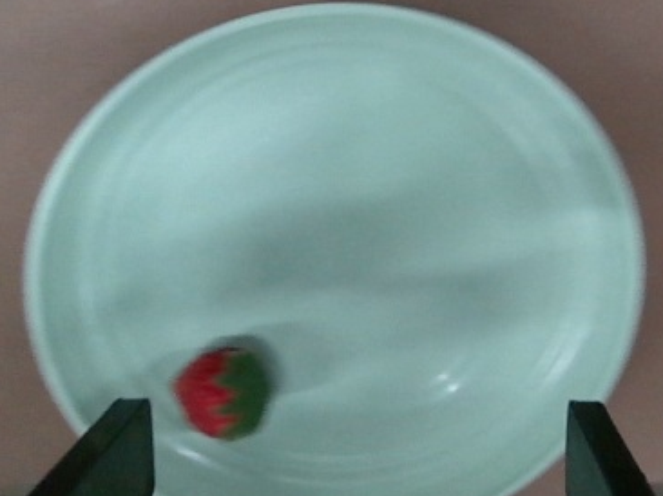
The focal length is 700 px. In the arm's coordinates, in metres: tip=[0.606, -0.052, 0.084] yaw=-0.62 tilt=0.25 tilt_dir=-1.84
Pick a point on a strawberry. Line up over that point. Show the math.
Strawberry: at (221, 388)
Where the gripper would land: (353, 254)
Error right in the image ≈ -0.045 m
Error up in the image ≈ -0.033 m
Image right, in the arm's axes = (cos(yaw), sin(yaw)) = (cos(-0.62), sin(-0.62)) = (0.814, -0.581)
Image up, in the arm's axes = (-sin(yaw), cos(yaw)) = (0.581, 0.814)
Move = error right × image right + error up × image up = -0.045 × (0.814, -0.581) + (-0.033) × (0.581, 0.814) = (-0.056, -0.001) m
New position = tip + move = (0.606, -0.052) + (-0.056, -0.001) = (0.550, -0.053) m
Distance to move = √((-0.056)² + (-0.001)²) = 0.056 m
Lined up already (within 0.02 m)? 0.056 ≥ 0.02, so no
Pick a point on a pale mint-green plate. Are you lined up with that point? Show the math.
Pale mint-green plate: at (361, 189)
Where the gripper would land: (353, 254)
Error right in the image ≈ 0.004 m
Error up in the image ≈ 0.024 m
Image right, in the arm's axes = (cos(yaw), sin(yaw)) = (cos(-0.62), sin(-0.62)) = (0.814, -0.581)
Image up, in the arm's axes = (-sin(yaw), cos(yaw)) = (0.581, 0.814)
Move = error right × image right + error up × image up = 0.004 × (0.814, -0.581) + 0.024 × (0.581, 0.814) = (0.017, 0.017) m
New position = tip + move = (0.606, -0.052) + (0.017, 0.017) = (0.623, -0.035) m
Distance to move = √(0.017² + 0.017²) = 0.024 m
Lined up (within 0.02 m)? 0.024 ≥ 0.02, so no
